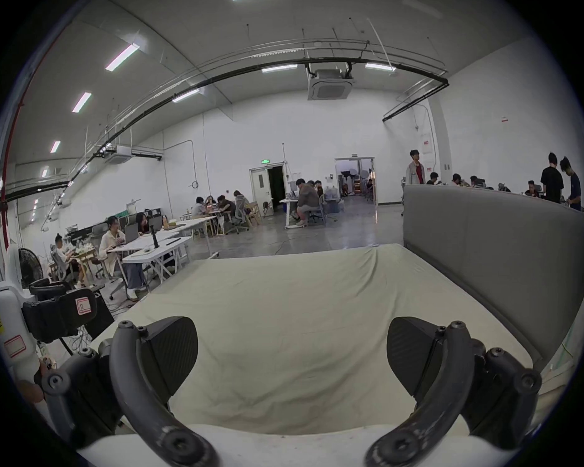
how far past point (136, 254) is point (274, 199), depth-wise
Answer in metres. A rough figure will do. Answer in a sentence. That's about 6.3 m.
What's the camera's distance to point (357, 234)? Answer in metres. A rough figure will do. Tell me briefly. About 3.6 m from the camera.
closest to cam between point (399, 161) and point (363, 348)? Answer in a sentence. Point (363, 348) sits closer.
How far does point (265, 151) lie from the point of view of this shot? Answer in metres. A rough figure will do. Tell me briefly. Maybe 6.7 m.
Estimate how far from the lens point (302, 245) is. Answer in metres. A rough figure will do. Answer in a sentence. I'd estimate 3.4 m.
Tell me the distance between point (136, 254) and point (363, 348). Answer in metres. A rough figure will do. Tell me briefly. Around 1.7 m, point to point.
